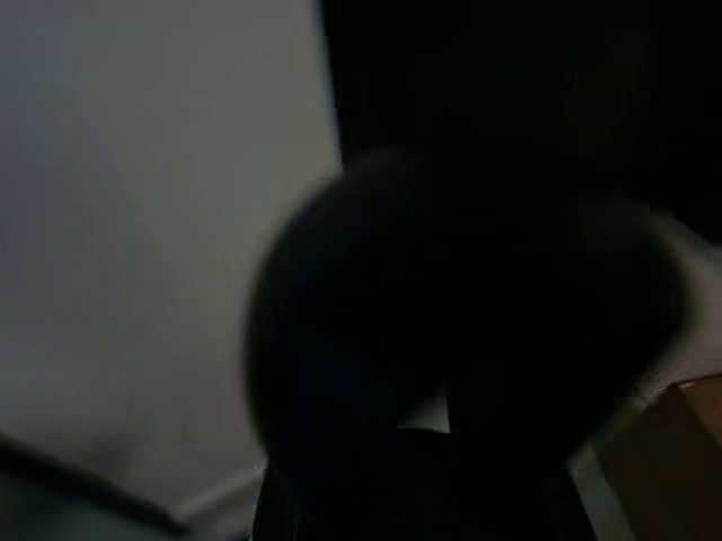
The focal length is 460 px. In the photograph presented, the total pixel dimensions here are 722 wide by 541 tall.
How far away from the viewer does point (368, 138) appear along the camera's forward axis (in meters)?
0.336

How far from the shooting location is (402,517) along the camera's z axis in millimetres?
77

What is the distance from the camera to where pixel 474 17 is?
28.9cm

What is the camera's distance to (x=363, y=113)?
1.045ft

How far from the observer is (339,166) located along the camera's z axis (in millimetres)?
342

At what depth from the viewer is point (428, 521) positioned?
0.233ft
